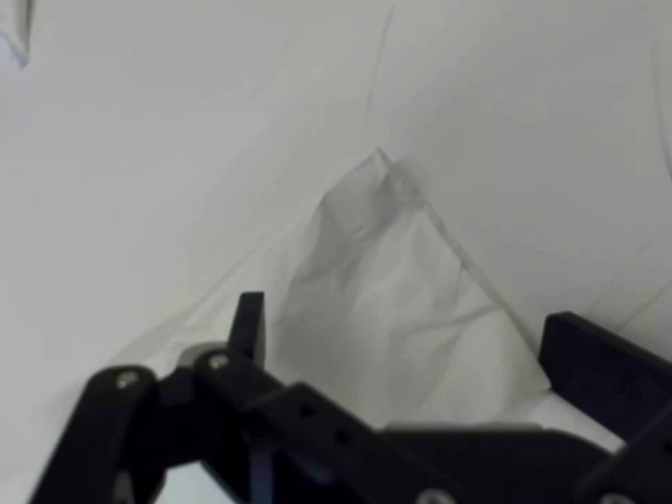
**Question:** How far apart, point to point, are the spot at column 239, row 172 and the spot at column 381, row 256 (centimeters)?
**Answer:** approx. 6.6 centimeters

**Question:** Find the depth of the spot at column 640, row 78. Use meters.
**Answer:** approx. 0.149 meters

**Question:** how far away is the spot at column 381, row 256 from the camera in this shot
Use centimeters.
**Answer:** approx. 17.6 centimeters

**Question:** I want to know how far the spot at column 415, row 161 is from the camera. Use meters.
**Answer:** approx. 0.172 meters

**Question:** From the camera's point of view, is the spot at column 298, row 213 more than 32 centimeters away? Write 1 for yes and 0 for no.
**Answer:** 0

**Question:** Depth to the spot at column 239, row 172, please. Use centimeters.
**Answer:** approx. 19.8 centimeters

